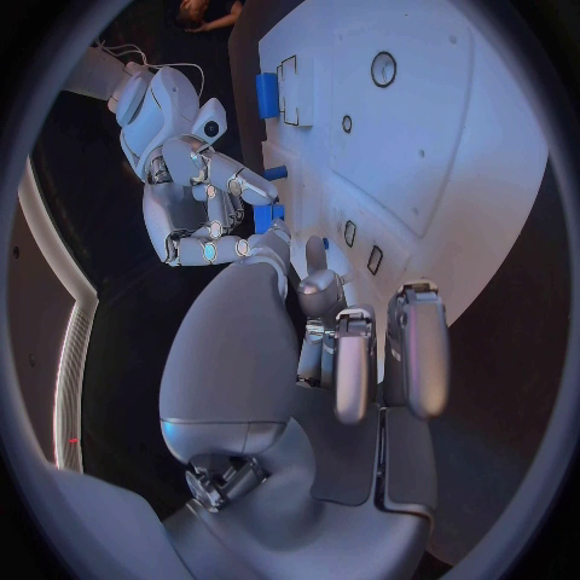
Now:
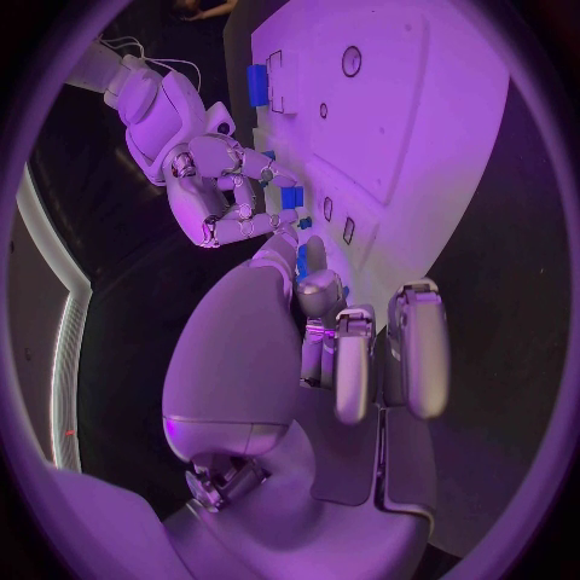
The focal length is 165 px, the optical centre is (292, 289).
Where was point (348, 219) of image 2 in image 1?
[375, 247]
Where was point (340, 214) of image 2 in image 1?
[364, 241]
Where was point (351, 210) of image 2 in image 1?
[378, 238]
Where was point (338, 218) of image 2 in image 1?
[363, 244]
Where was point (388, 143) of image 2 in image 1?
[428, 168]
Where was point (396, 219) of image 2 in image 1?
[432, 253]
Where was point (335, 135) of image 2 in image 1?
[361, 153]
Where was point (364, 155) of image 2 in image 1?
[397, 178]
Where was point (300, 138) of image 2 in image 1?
[316, 153]
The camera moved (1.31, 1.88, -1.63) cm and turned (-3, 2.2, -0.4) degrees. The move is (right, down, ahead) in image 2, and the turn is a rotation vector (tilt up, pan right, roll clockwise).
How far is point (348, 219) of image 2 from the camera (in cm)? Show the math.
Same point in image 1: (375, 247)
Lens distortion: too large to triangulate
Depth ≈ 14.8 cm
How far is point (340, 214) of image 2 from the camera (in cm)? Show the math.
Same point in image 1: (364, 241)
Lens distortion: too large to triangulate
Depth ≈ 15.8 cm
